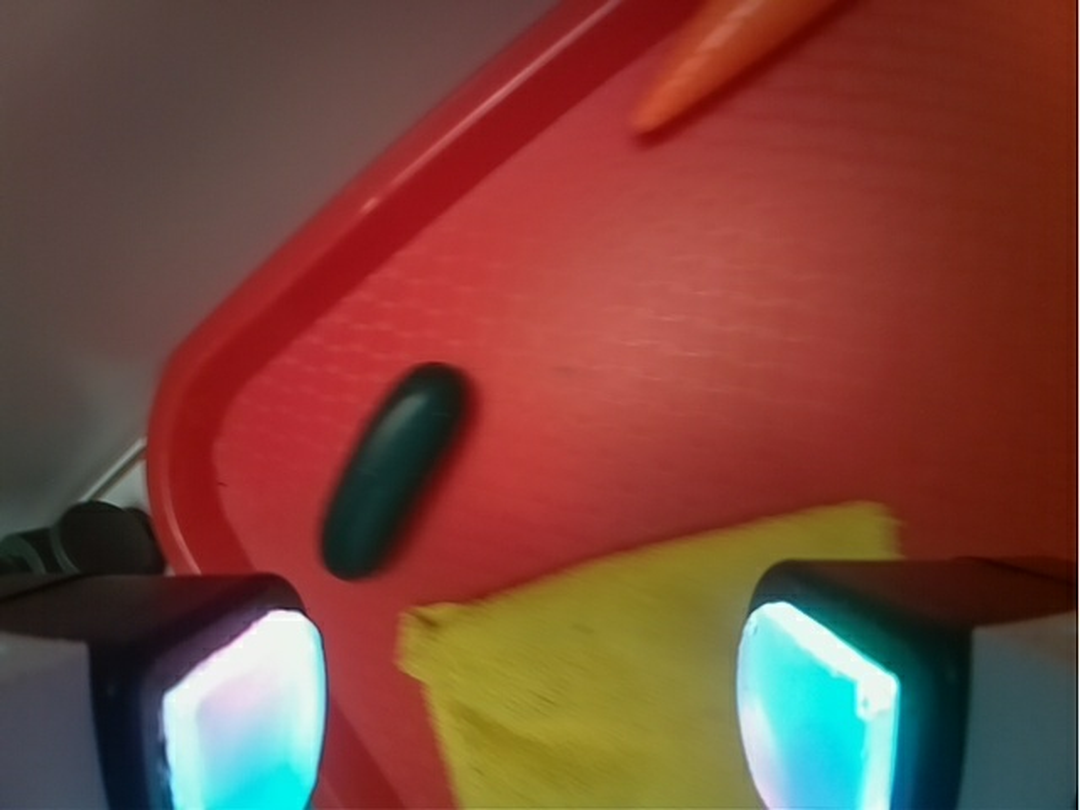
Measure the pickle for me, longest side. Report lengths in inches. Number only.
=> 3.1
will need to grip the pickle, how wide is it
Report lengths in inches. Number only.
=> 1.1
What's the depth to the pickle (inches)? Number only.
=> 6.8
